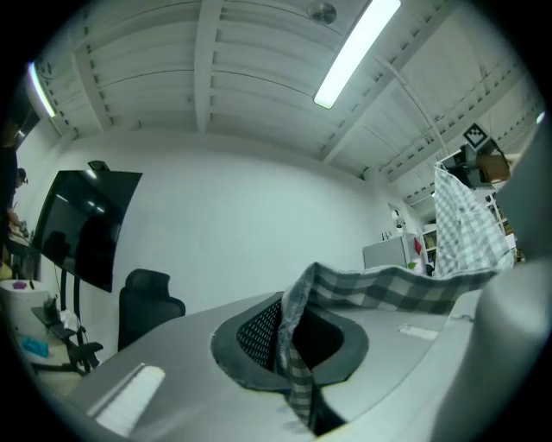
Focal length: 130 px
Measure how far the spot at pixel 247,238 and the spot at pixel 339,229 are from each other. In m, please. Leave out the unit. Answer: 0.997
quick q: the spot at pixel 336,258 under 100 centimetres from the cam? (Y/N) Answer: N
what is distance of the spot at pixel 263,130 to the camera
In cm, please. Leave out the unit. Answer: 147.9
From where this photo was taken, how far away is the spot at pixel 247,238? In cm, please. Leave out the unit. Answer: 103.0
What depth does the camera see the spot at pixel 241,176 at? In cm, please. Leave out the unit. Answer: 122.1
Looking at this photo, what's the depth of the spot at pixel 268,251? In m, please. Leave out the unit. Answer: 1.045
